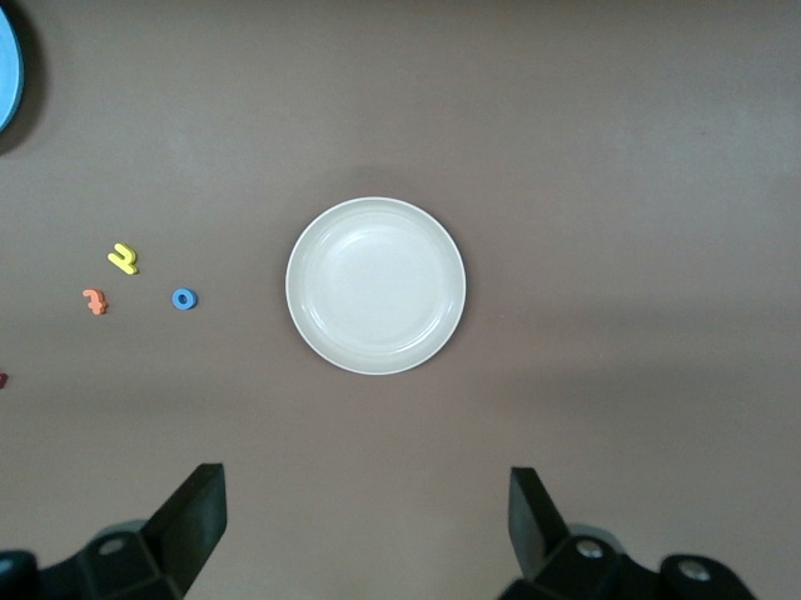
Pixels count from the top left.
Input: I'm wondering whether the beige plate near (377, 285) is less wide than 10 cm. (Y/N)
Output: N
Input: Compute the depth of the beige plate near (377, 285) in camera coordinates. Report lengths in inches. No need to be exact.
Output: 22 in
